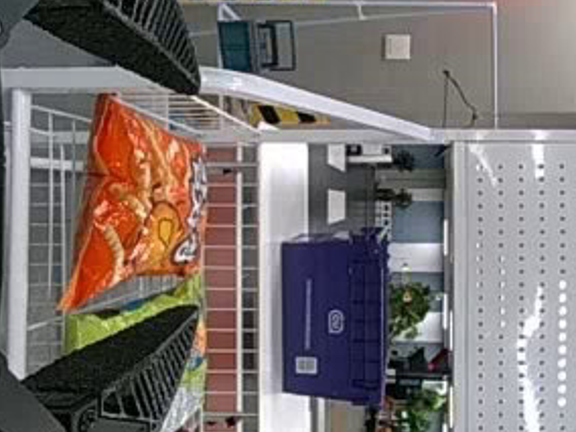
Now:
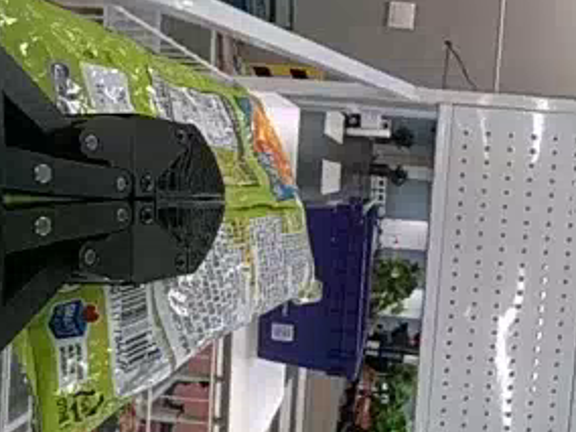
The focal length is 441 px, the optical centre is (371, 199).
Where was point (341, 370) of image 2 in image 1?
[366, 400]
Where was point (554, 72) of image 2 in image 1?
[550, 90]
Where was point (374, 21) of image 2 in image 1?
[372, 54]
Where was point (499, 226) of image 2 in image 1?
[517, 250]
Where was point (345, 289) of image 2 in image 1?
[365, 319]
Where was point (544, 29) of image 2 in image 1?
[536, 51]
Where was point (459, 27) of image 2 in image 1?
[454, 55]
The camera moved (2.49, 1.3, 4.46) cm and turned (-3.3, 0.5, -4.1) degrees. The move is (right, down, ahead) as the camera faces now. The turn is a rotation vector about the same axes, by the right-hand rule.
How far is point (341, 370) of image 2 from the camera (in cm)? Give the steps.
Match in image 1: (366, 400)
Lens distortion: small
Corrected for the turn = (366, 400) rotated by (3.3, -0.5, 4.1) degrees = (349, 369)
Parallax in x = 349 − 341 = 8 px, too small to triangulate
Depth by eye ≈ 135.8 cm
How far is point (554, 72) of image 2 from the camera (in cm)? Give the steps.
Match in image 1: (550, 90)
Lens distortion: small
Corrected for the turn = (550, 90) rotated by (3.3, -0.5, 4.1) degrees = (557, 76)
Parallax in y = 76 − 72 = 4 px, too small to triangulate
Depth by eye ≈ 205.1 cm
